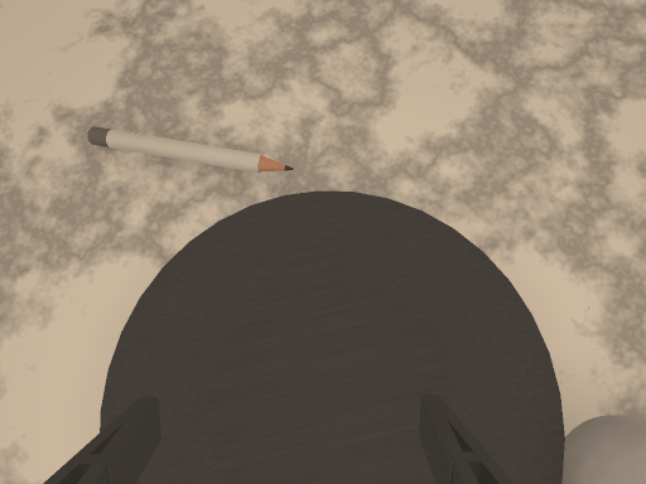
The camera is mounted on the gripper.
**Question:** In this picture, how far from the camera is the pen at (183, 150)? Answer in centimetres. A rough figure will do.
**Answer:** ~25 cm

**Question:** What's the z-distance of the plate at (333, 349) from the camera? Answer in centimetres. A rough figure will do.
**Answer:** ~22 cm

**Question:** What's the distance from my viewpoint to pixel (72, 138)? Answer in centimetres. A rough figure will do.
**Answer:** ~27 cm

